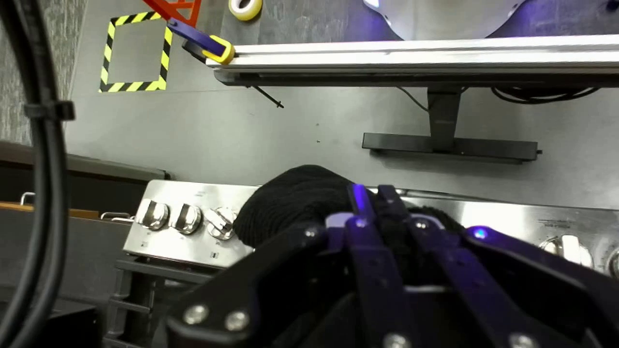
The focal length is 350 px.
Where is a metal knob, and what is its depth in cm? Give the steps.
Location: (153, 211)
Opposite edges: (147, 228), (156, 202)
Apparent size = √((156 - 147)² + (228 - 202)²) = 28 px
Real size ≈ 4.5 cm
Depth = focal length · real size / apparent size = 350 · 4.5 / 28 = 56.2 cm
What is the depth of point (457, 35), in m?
0.366
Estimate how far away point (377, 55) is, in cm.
38.8
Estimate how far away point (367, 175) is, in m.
1.476
